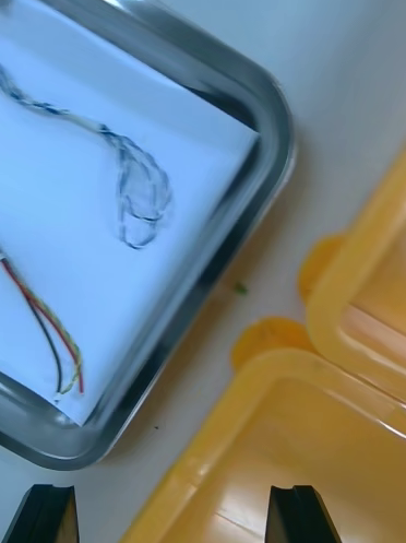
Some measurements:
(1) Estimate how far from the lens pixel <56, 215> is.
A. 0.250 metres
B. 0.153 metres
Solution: A. 0.250 metres
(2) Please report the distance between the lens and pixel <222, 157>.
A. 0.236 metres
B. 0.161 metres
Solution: A. 0.236 metres
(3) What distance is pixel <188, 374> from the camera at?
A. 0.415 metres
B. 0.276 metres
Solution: B. 0.276 metres
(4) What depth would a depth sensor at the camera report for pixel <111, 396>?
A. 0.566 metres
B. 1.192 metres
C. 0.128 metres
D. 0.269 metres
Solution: D. 0.269 metres
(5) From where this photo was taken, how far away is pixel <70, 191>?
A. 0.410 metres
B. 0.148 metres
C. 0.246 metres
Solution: C. 0.246 metres
